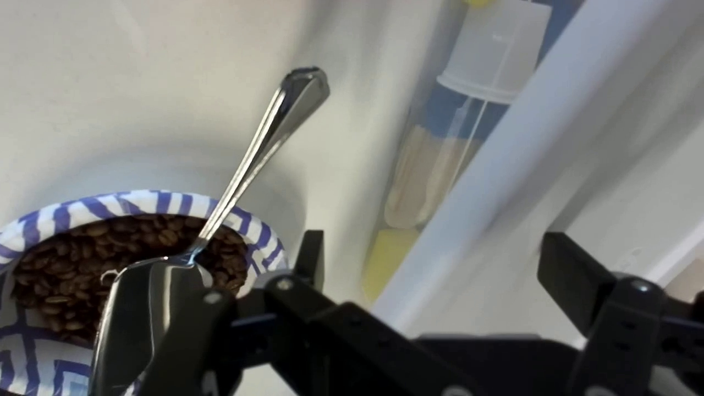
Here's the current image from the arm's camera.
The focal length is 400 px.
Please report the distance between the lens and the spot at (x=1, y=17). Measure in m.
0.146 m
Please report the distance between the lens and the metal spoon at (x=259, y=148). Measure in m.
0.172 m
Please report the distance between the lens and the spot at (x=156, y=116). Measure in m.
0.189 m
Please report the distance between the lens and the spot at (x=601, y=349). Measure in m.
0.083 m
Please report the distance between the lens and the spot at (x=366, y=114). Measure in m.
0.235 m
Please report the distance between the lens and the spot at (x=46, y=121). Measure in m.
0.171 m
